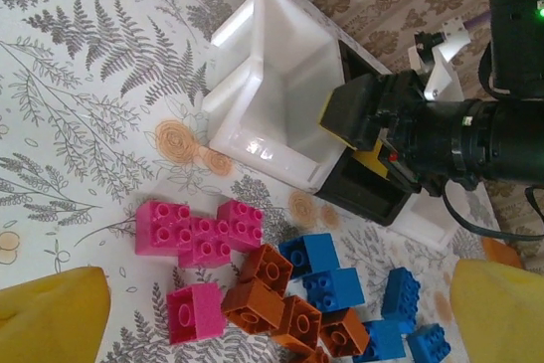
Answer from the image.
From the camera's perspective, if the gripper moves sideways to knock the orange-brown lego at x=344, y=334 aside, is the gripper side farthest from the orange-brown lego at x=344, y=334 its left or right? -> left
After swapping the orange-brown plastic brick at x=252, y=306 with the orange-brown lego at x=344, y=334, is the orange-brown plastic brick at x=252, y=306 on the right or left side of the orange-brown lego at x=344, y=334, as seen by the camera? -> right
If the gripper slid straight sideways into the pink lego at x=196, y=318, which side of the pink lego at x=196, y=318, as the camera sees it, would not take the hit, left or right? -> left
